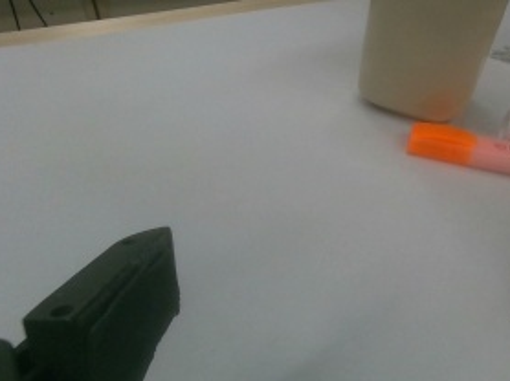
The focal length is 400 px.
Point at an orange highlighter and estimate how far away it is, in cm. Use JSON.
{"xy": [441, 141], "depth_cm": 25.3}
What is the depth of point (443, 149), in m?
0.253
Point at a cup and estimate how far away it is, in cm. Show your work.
Position in the image: (428, 35)
Opposite edges: (365, 45), (483, 63)
Size in pixels = √((483 − 365)² + (63 − 45)²) = 119 px
True size ≈ 7.7 cm
Depth = focal length × true size ÷ size in pixels = 400 × 7.7 ÷ 119 = 25.9 cm
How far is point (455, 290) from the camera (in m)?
0.186
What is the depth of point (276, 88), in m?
0.313
